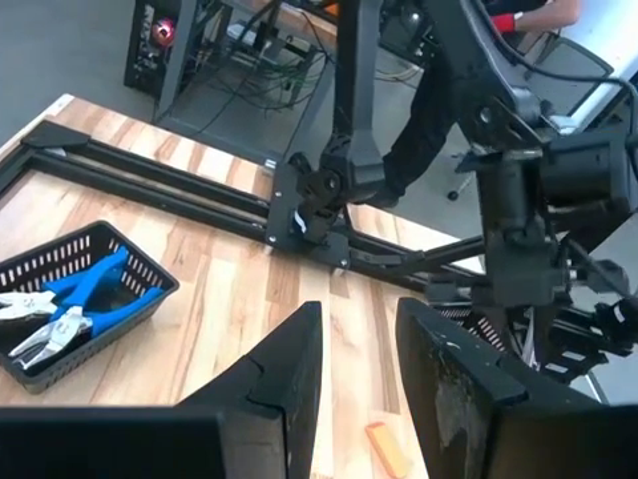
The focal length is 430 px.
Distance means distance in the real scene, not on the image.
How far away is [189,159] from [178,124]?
4.844 feet

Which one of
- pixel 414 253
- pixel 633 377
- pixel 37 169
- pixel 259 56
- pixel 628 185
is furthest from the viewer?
pixel 259 56

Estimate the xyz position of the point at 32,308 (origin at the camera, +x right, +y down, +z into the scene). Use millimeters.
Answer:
(-254, 61, 382)

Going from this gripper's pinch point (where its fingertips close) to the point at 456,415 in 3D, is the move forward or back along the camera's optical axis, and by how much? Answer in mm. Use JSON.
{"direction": "back", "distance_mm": 39}

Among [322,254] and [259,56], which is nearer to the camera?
[322,254]

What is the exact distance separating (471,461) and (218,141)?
211.6cm

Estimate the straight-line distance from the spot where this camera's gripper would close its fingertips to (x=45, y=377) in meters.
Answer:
0.336

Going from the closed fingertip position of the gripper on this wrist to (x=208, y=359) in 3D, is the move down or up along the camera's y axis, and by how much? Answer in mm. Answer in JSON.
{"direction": "down", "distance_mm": 105}

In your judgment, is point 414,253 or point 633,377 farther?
point 633,377

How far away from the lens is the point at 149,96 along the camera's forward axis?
239.0cm

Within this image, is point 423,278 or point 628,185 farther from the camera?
point 423,278

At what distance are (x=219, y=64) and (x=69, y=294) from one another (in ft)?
8.402

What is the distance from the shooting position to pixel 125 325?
1.333 ft

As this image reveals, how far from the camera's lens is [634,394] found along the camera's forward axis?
6.485 feet

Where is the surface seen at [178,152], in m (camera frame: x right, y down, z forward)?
(-0.223, -0.139, 0.689)

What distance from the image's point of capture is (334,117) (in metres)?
0.534

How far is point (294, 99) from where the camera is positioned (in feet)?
9.263

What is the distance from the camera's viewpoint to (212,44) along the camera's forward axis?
2561 mm

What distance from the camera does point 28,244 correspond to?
46.3cm

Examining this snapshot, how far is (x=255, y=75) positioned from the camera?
2818mm

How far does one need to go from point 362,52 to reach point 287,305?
318mm

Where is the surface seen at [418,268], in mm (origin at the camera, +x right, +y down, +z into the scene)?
(150, 43, 652)

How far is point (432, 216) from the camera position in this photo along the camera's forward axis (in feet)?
8.322

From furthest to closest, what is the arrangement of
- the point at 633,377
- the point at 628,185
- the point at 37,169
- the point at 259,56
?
the point at 259,56
the point at 633,377
the point at 37,169
the point at 628,185

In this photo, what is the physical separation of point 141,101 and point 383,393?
2278mm

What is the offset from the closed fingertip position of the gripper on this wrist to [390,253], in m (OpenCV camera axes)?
(0.102, 0.002, 0.580)

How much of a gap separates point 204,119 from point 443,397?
227.7cm
